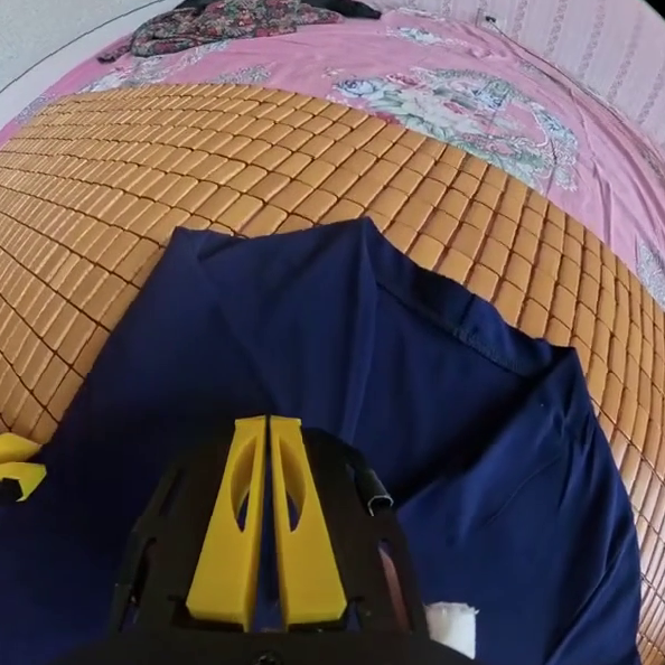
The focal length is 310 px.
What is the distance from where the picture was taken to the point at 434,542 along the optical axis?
0.141m

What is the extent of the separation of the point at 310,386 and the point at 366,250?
3.66 inches

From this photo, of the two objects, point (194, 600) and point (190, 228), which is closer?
point (194, 600)

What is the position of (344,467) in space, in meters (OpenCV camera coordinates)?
(0.004, 0.039, 0.087)

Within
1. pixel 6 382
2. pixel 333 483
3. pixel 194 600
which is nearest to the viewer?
pixel 194 600

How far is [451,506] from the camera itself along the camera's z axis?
0.148 meters

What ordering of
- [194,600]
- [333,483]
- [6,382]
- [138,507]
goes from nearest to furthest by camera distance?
[194,600]
[333,483]
[138,507]
[6,382]

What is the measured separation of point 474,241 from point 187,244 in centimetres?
20.8

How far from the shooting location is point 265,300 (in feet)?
0.600

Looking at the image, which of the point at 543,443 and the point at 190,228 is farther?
the point at 190,228

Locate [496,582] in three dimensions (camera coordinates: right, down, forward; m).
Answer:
(0.105, 0.132, 0.132)

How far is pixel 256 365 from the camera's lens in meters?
0.170

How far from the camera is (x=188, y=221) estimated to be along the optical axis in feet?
0.752

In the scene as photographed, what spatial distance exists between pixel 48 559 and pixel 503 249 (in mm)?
397

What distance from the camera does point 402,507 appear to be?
14.8 centimetres

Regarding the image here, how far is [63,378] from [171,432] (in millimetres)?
105

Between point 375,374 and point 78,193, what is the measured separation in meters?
0.345

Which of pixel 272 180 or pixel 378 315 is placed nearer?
pixel 378 315

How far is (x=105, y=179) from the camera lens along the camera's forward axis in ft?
0.855

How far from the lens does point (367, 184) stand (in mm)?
257

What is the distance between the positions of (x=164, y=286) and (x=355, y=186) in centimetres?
16.9

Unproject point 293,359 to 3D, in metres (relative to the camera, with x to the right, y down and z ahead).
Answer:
(-0.021, 0.015, 0.173)

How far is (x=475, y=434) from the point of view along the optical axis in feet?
0.551
